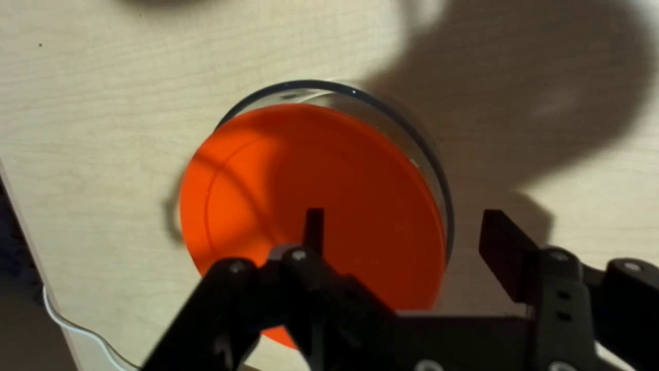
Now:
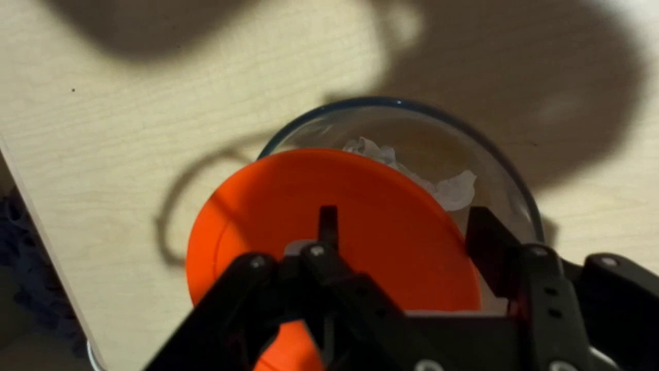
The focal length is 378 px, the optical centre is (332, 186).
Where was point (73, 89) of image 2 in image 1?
[40, 44]
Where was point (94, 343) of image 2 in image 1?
[49, 288]
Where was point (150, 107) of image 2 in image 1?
[112, 69]
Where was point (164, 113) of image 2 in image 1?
[124, 76]
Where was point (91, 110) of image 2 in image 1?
[56, 65]
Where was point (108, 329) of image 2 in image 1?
[63, 275]
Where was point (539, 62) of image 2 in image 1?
[449, 68]
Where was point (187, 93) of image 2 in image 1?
[146, 60]
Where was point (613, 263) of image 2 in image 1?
on the gripper
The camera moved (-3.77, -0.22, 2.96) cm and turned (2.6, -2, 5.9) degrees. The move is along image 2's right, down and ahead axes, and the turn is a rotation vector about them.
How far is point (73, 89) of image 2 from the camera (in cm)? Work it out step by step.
Match in image 1: (40, 44)
Lens distortion: small
Corrected for the turn = (40, 44) rotated by (-2.6, 2, -5.9) degrees = (53, 95)
Shift in x = 53 - 73 = -20 px
Pixels from centre = 53 - 332 = -279 px
Depth = (focal length × move right - pixels from centre × move ahead) / shift = (378 × (-3.77) - (-279) × 2.96) / (-20) = (-1425.06 - (-825.84)) / (-20) = -599.22 / (-20) = 30.0 cm
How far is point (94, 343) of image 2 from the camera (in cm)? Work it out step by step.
Match in image 1: (49, 288)
Lens distortion: small
Corrected for the turn = (49, 288) rotated by (-2.6, 2, -5.9) degrees = (78, 332)
Shift in x = 78 - 94 = -16 px
Pixels from centre = 78 - 332 = -254 px
Depth = (focal length × move right - pixels from centre × move ahead) / shift = (378 × (-3.77) - (-254) × 2.96) / (-16) = (-1425.06 - (-751.84)) / (-16) = -673.22 / (-16) = 42.1 cm
